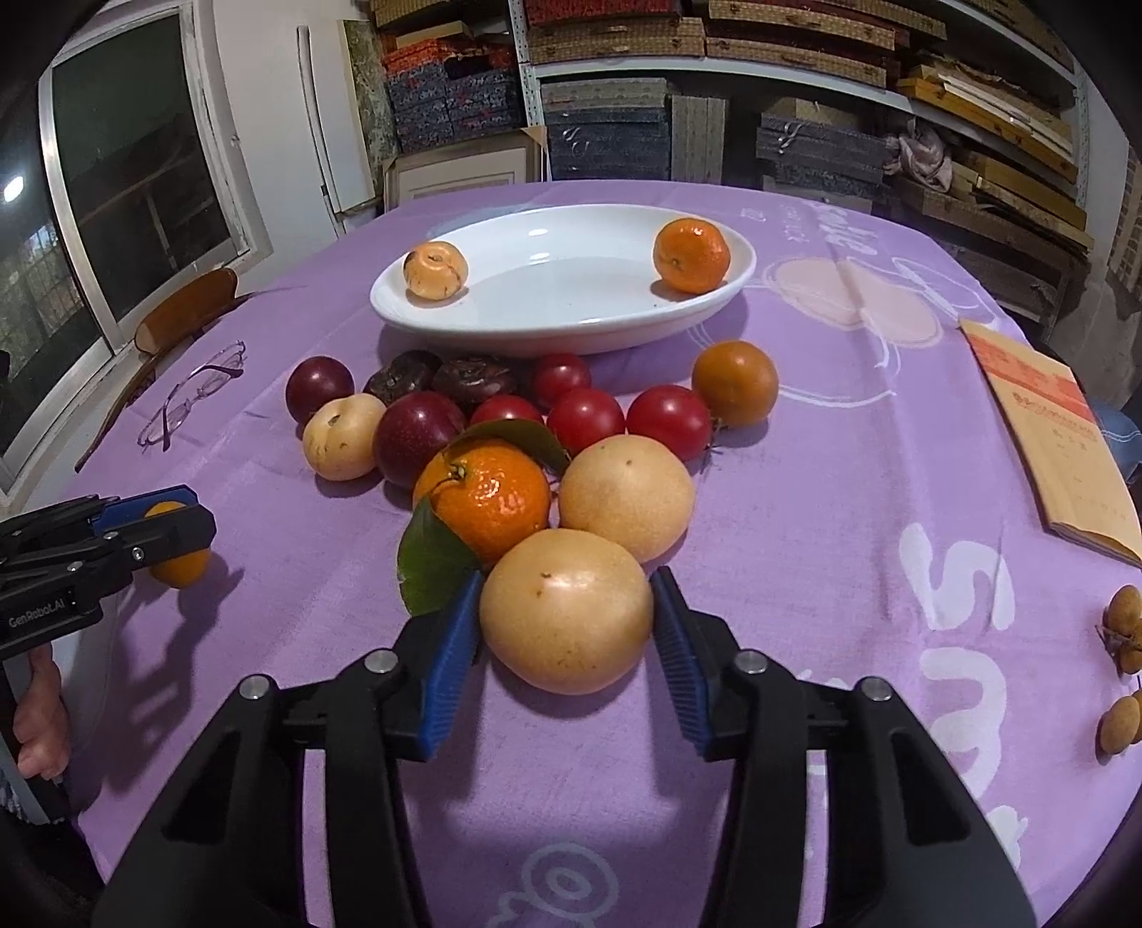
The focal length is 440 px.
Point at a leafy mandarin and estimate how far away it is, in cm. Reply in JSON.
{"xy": [489, 500], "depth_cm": 13.0}
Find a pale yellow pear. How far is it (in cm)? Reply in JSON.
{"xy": [566, 611], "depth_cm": 10.0}
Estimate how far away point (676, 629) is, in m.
0.089
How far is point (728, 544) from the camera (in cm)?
14.9
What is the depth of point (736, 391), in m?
0.166
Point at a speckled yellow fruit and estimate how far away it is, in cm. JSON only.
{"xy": [437, 270], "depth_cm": 27.3}
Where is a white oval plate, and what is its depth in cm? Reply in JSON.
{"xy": [500, 333], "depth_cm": 18.4}
